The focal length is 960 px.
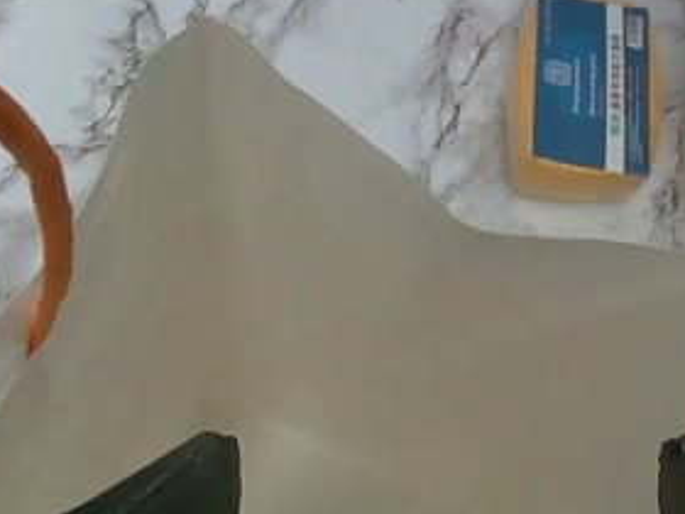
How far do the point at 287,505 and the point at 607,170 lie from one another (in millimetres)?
218

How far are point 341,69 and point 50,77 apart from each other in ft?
0.46

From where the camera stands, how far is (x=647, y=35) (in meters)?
0.49

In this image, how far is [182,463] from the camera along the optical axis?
13.0cm

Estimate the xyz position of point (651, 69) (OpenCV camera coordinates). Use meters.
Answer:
(0.159, -0.097, 0.484)

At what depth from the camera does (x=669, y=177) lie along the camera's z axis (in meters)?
0.50

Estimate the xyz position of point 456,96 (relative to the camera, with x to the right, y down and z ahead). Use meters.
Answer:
(0.060, -0.083, 0.505)

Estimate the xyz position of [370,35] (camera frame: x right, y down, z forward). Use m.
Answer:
(0.016, -0.115, 0.514)

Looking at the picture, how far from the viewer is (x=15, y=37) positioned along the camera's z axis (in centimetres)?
49.1

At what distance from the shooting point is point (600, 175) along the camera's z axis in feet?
1.51

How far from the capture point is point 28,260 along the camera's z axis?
1.464 ft

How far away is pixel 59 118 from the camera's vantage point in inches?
18.76

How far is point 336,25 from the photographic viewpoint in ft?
1.69

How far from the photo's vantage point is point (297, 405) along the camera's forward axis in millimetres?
408

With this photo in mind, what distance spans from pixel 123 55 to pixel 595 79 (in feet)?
0.76
